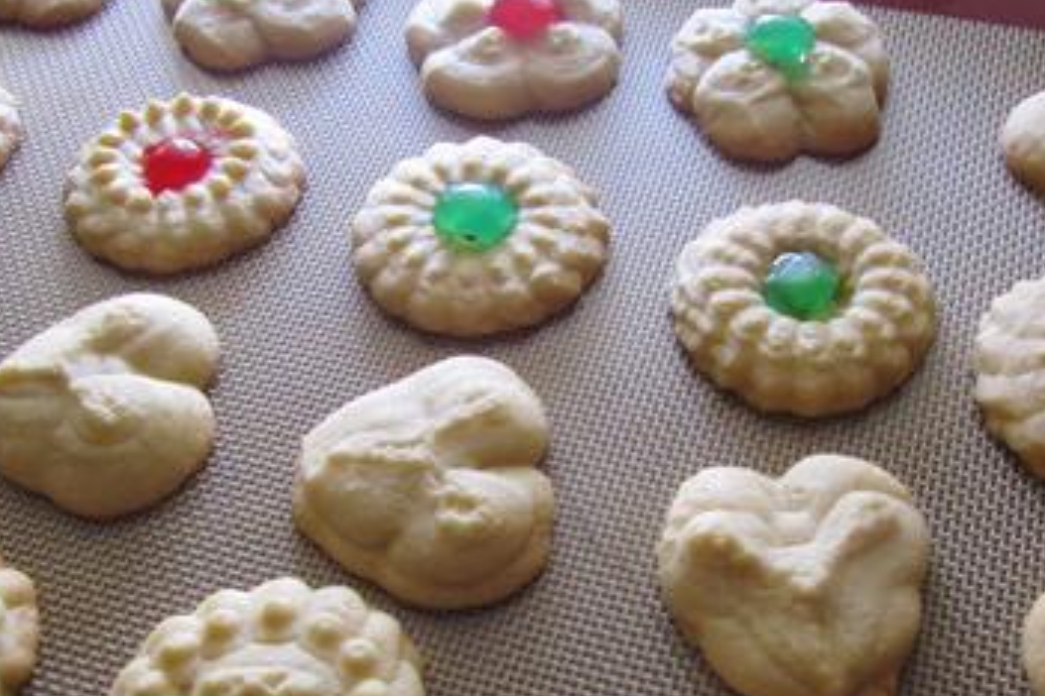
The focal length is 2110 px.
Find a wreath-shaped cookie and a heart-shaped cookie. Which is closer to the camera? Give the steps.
Wreath-shaped cookie: pixel (802, 307), depth ≈ 35.4 cm
Heart-shaped cookie: pixel (799, 584), depth ≈ 32.1 cm
Depths: 32.1 < 35.4
Closer: heart-shaped cookie
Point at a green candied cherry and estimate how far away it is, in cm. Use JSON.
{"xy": [474, 215], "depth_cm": 36.5}
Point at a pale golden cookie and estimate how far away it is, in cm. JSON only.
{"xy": [480, 239], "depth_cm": 36.5}
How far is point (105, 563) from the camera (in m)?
0.342
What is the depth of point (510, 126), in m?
0.398
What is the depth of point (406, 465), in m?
0.335
